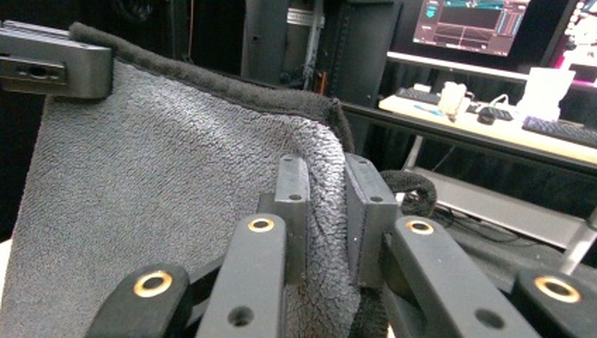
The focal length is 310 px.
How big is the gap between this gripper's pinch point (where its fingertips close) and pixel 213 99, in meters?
0.058

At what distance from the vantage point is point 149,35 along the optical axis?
4.059ft

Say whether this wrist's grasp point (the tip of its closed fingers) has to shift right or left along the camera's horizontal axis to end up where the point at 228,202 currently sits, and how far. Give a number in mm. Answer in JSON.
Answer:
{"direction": "left", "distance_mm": 33}

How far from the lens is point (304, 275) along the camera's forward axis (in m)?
0.078

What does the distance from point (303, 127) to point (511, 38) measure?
1.462 metres

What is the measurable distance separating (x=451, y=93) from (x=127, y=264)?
1.134 metres

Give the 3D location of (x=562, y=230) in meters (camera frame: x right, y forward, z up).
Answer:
(1.119, 1.285, -0.261)

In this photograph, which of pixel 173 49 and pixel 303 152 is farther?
pixel 173 49

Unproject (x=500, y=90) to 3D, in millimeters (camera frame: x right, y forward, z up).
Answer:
(883, 1324, 340)

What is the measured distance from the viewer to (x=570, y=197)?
1529 millimetres

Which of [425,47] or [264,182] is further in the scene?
[425,47]

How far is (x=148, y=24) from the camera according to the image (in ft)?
3.991

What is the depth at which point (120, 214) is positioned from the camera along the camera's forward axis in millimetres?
128

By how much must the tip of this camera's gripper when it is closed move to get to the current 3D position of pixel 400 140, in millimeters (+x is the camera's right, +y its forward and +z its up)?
(610, 1733, 179)

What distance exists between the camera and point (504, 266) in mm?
1497

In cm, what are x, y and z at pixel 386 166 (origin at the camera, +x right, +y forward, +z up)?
(55.8, 193.2, 1.2)

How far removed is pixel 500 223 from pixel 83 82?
5.391 feet

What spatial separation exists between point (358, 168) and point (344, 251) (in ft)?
0.083

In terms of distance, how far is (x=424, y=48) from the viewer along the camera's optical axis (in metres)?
1.326

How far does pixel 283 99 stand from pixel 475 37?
56.67 inches

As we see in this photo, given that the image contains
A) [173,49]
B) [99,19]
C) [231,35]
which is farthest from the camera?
[231,35]

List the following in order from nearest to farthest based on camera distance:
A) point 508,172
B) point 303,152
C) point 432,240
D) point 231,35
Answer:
point 432,240 < point 303,152 < point 231,35 < point 508,172

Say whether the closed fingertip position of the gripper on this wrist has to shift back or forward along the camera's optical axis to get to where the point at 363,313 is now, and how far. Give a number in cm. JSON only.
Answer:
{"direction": "back", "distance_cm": 3.3}

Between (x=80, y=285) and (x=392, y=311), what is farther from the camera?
(x=80, y=285)

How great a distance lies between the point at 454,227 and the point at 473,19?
3.585ft

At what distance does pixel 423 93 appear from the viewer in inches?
51.45

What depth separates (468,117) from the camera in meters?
1.069
